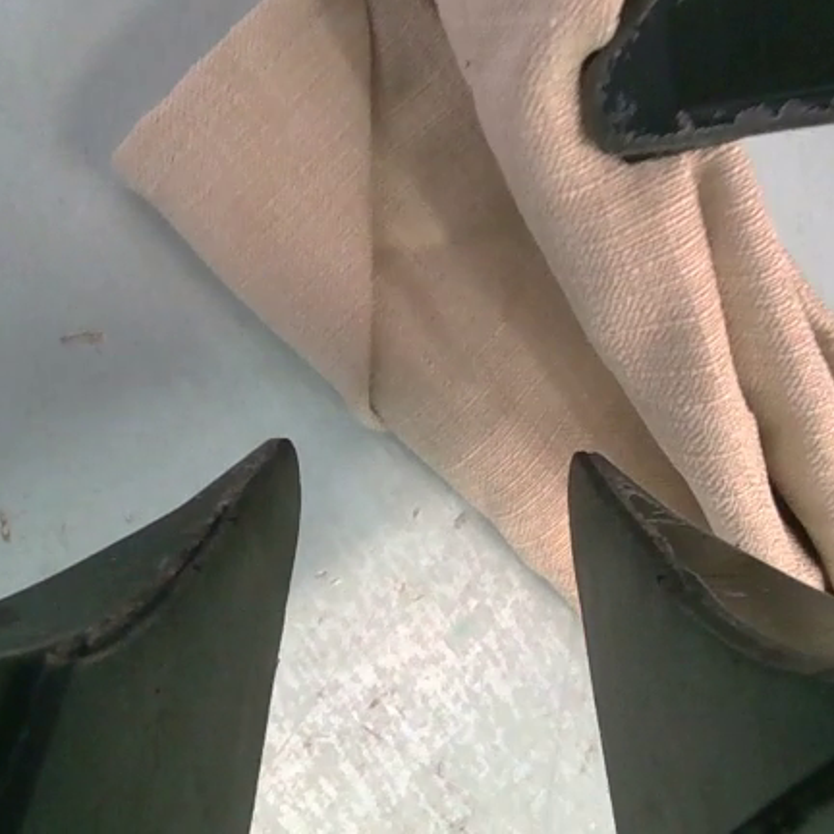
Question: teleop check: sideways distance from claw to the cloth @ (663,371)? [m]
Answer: right: 0.037

